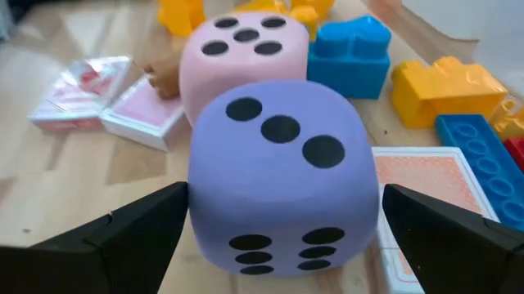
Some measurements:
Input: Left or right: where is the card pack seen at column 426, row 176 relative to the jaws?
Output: Right.
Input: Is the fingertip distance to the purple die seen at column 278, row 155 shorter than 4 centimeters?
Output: Yes.
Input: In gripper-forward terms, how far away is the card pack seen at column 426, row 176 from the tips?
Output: 5.1 centimeters.
